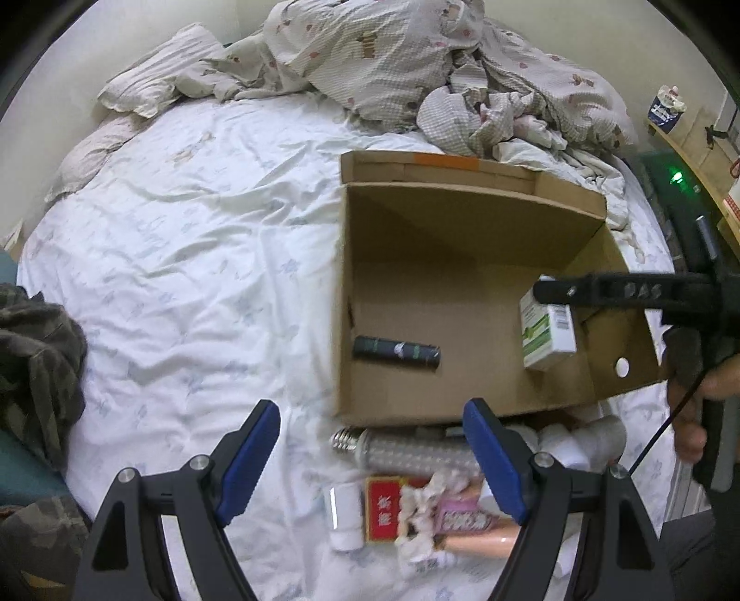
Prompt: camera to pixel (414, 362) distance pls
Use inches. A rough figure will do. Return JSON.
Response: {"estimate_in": 10}

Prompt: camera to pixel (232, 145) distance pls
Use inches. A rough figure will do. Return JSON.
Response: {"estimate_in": 18}

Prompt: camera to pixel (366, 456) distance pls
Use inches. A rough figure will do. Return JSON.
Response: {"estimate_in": 8}

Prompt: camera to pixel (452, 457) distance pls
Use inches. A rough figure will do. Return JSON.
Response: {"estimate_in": 7}

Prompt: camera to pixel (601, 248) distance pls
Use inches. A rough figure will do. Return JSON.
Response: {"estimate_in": 9}

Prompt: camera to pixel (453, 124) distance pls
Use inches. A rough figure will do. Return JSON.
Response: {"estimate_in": 14}

